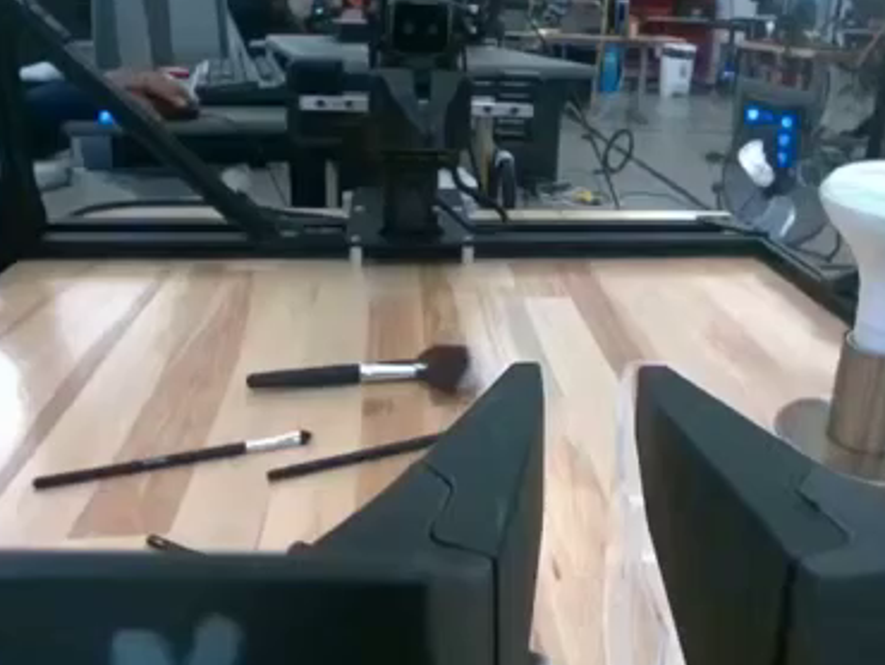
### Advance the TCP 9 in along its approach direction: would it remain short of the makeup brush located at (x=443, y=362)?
yes

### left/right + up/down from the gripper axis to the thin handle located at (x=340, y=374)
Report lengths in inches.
5.0 in to the left, 7.8 in down

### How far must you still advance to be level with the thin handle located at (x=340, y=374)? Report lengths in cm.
35.9 cm

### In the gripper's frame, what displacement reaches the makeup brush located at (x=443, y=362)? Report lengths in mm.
61 mm to the left, 202 mm down, 385 mm forward

